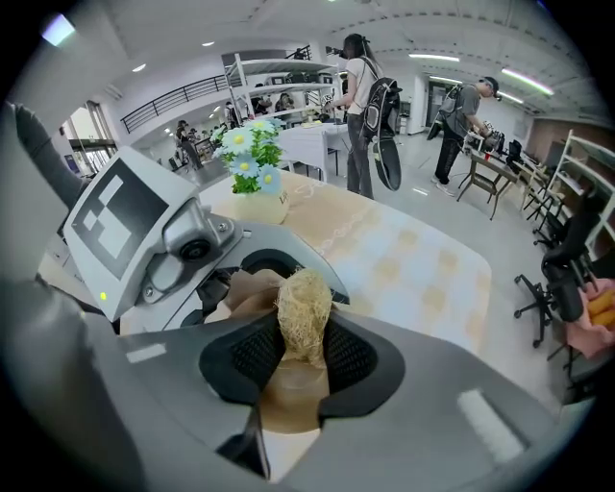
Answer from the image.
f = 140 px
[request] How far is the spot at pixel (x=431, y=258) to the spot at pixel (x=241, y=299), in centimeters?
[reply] 28.1 cm.
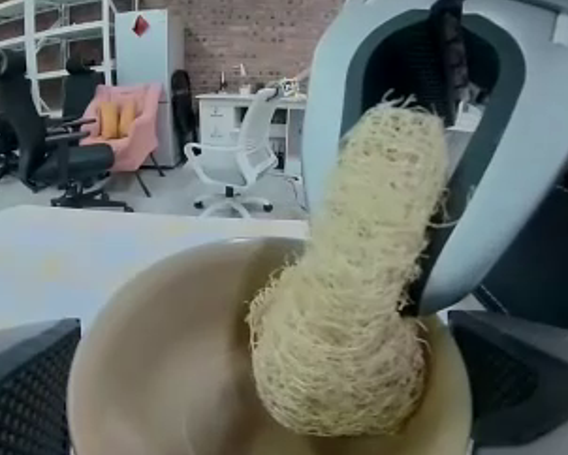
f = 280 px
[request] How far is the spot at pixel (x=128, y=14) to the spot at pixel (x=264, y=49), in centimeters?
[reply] 140.0 cm.
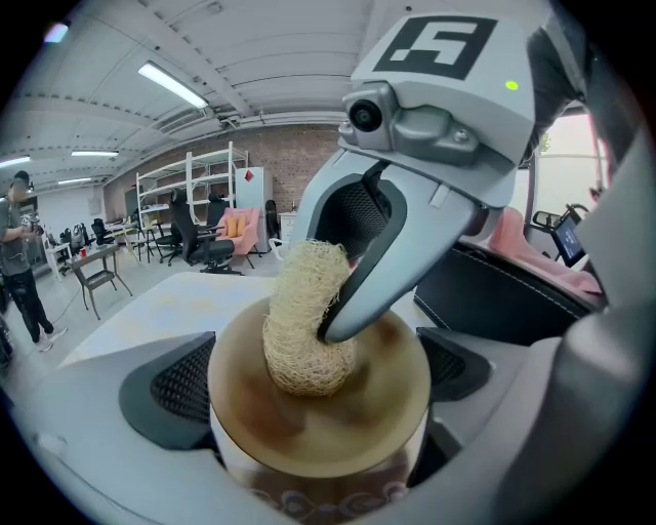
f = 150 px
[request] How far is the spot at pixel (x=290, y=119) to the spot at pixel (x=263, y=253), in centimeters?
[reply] 254.6 cm.
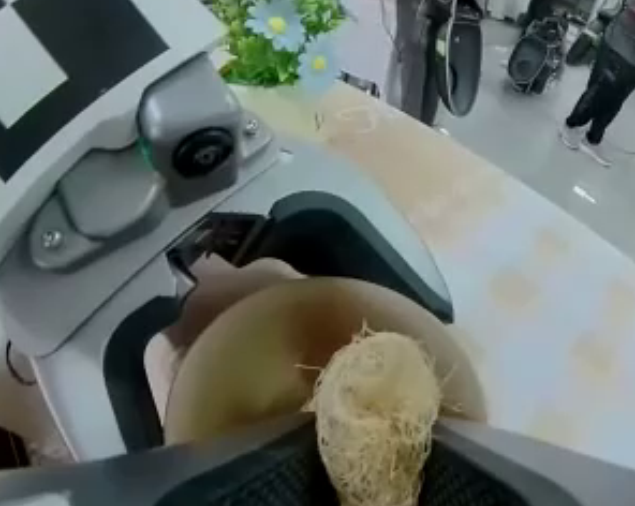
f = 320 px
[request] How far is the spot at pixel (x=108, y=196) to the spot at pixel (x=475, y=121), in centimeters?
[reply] 253.1 cm.
